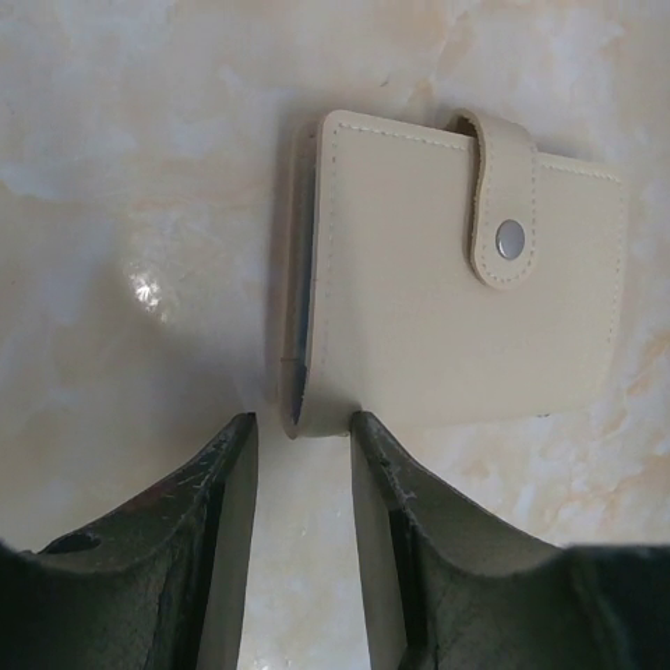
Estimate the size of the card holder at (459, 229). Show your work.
Real size ~ 8.5 cm
Opposite edges: (447, 422), (462, 112)
Apparent size = sqrt((462 - 447)**2 + (422 - 112)**2) = 310 px
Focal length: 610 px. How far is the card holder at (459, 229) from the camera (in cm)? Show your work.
Depth = focal length * real size / apparent size = 610 * 8.5 / 310 = 16.7 cm
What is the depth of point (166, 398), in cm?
14.3
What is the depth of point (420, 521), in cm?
8.1
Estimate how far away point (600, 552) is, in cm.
3.3
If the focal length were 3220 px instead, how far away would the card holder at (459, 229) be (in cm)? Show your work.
Depth = focal length * real size / apparent size = 3220 * 8.5 / 310 = 88.3 cm
